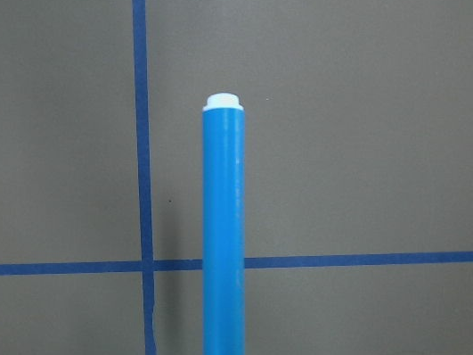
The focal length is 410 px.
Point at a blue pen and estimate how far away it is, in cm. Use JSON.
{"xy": [223, 232], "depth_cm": 13.4}
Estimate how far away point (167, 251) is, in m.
0.35
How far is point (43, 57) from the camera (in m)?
0.33
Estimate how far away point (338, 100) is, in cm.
33.5
